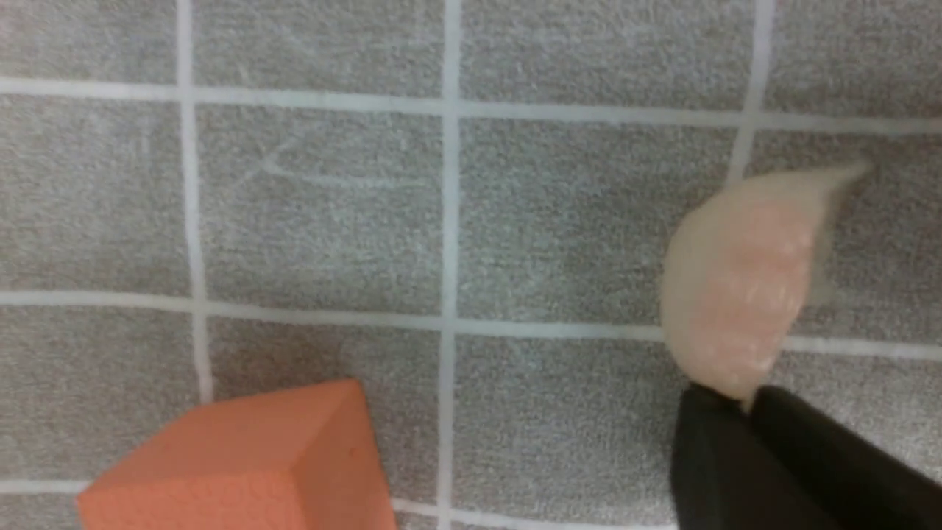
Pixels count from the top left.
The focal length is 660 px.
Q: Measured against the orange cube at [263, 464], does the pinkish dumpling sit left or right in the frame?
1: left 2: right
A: 2
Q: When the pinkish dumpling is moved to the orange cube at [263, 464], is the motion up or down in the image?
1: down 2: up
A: 1
